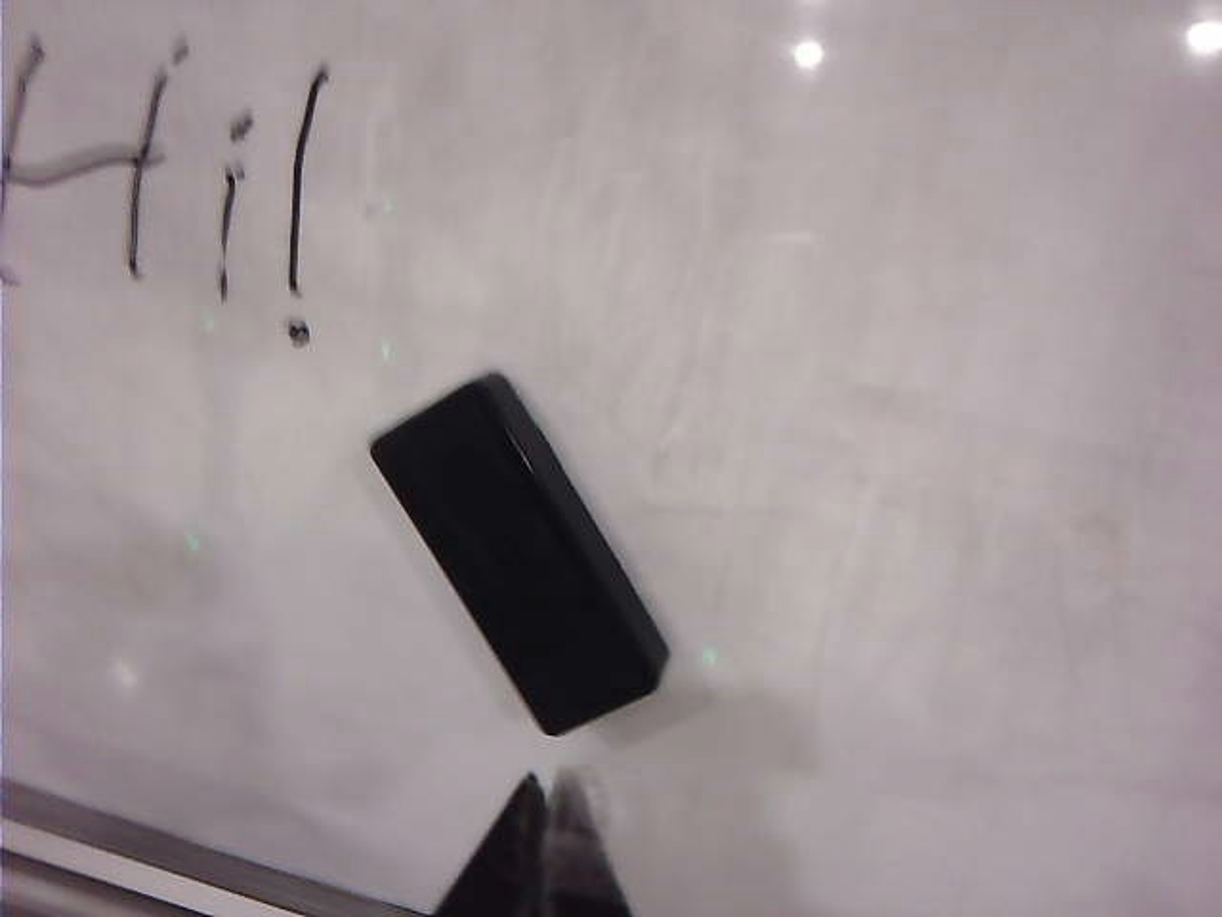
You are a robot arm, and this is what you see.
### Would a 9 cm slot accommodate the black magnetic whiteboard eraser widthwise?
Yes.

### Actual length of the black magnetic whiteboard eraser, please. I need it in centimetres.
12.2

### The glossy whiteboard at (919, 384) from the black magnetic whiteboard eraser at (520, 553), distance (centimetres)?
14.2

